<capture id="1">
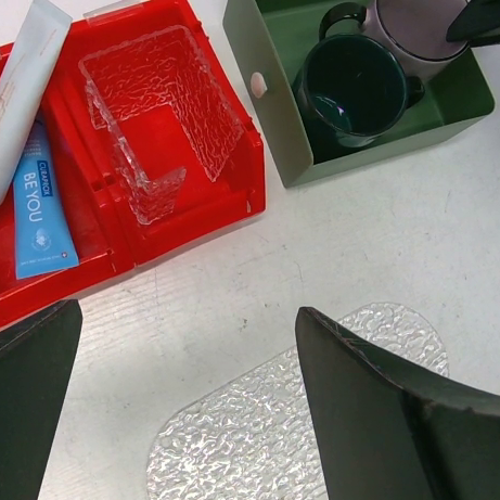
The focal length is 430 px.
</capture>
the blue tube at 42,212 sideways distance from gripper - Left 115 mm
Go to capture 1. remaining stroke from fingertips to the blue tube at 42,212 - 148 mm
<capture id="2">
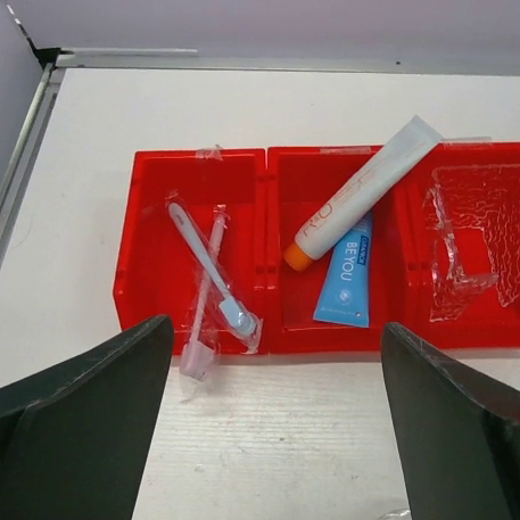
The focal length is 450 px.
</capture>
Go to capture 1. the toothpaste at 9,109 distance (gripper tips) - 230 mm
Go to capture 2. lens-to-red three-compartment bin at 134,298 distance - 368 mm
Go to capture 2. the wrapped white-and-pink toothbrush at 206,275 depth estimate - 397 mm
